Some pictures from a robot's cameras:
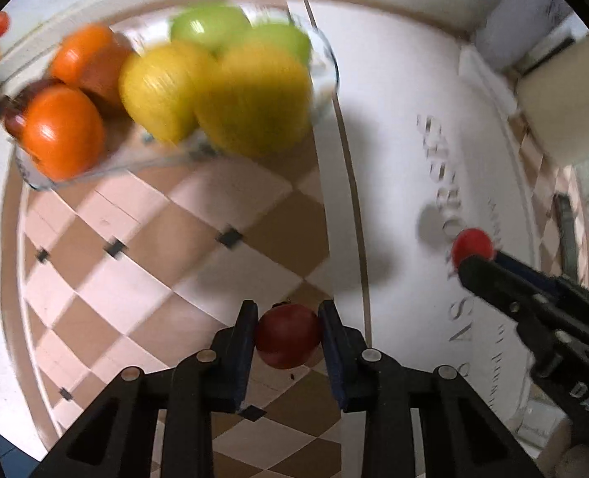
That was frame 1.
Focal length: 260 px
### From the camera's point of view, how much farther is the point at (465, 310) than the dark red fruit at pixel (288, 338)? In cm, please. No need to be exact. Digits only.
8

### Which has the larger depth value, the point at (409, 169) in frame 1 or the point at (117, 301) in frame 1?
point at (409, 169) in frame 1

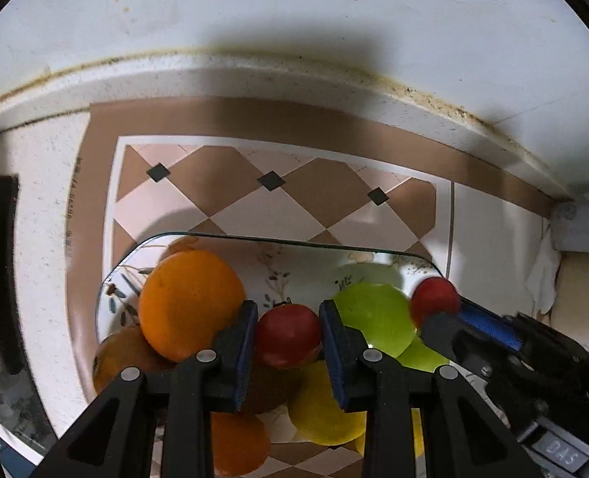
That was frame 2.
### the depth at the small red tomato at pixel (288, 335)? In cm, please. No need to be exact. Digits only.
11

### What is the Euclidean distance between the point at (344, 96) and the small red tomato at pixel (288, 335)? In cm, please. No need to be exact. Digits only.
16

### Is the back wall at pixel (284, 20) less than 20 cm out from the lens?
yes

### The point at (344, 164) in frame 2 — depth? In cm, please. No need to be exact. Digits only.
19

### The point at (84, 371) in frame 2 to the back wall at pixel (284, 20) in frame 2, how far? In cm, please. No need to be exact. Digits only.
30

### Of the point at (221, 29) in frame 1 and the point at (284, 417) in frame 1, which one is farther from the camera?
point at (284, 417) in frame 1

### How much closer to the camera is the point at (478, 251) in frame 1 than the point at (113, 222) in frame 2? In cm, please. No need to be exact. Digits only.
4

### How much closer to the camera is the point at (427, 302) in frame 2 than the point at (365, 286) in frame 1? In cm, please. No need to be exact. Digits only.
6

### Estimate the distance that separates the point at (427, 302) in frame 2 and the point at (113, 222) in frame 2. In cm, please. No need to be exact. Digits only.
21

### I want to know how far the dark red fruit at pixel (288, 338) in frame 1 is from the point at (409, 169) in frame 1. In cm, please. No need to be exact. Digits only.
16

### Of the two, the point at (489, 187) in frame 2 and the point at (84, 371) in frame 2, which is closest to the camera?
point at (84, 371) in frame 2

